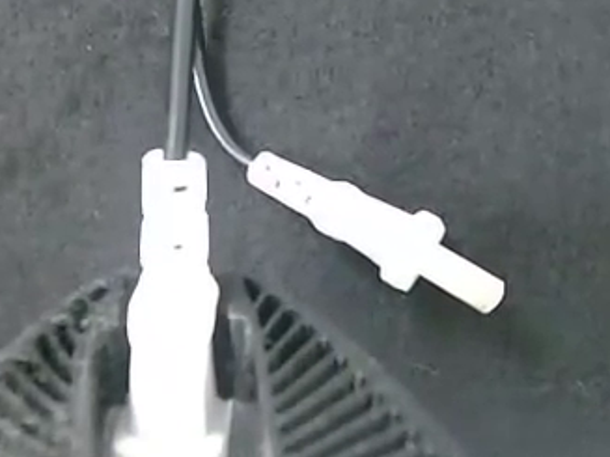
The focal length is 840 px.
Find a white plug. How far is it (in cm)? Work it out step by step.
Location: (403, 241)
Opposite edges: (274, 199), (502, 283)
Span in pixels = √((502 - 274)² + (283 - 199)²) = 243 px
Real span ≈ 4.7 cm
Distance = focal length · real span / span in pixels = 840 · 4.7 / 243 = 16.2 cm
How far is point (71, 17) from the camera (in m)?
0.182
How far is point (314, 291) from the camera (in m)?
0.168
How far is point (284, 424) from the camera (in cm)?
9.8
